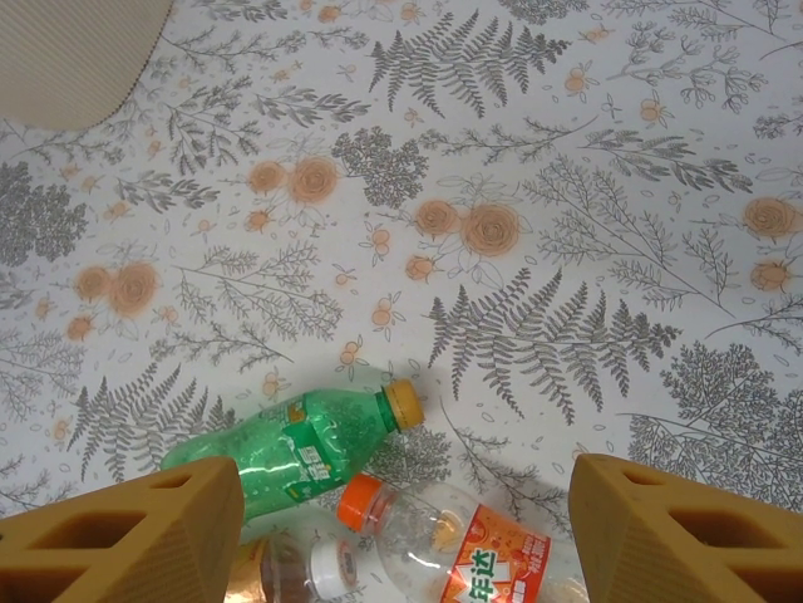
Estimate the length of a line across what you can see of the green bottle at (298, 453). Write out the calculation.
Actual size ≈ 5.6 cm
Edges: (279, 405), (314, 495)
Apparent size = √((314 - 279)² + (495 - 405)²) = 97 px
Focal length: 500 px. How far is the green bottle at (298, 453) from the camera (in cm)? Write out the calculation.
Depth = focal length × actual size / apparent size = 500 × 5.6 / 97 = 28.9 cm
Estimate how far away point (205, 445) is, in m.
0.295
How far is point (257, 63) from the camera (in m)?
0.437
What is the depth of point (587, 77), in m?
0.364
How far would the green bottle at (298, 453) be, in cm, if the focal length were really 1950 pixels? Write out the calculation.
Depth = focal length × actual size / apparent size = 1950 × 5.6 / 97 = 112.6 cm
